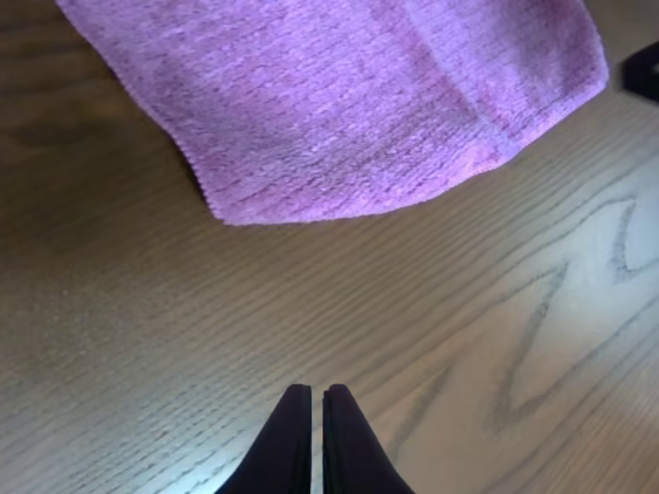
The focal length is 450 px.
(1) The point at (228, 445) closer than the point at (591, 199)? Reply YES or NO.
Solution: YES.
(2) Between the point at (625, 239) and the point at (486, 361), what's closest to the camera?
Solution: The point at (486, 361).
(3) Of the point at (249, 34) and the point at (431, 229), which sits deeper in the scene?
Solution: The point at (431, 229).
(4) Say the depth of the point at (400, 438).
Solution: Around 223 mm.
